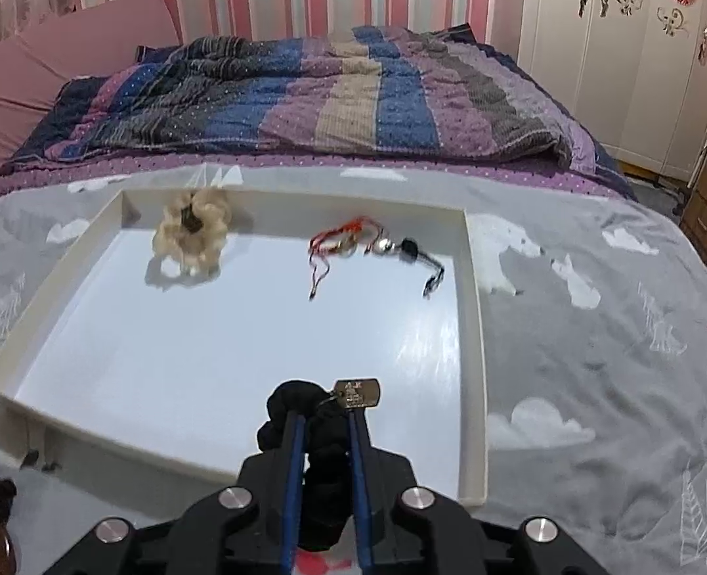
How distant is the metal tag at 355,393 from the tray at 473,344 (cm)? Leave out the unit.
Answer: 14.9
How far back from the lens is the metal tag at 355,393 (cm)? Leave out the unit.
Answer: 11.7
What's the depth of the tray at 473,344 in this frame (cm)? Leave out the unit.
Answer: 24.6
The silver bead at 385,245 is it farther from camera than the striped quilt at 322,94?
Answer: no
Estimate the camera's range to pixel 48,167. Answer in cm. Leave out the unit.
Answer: 104.0
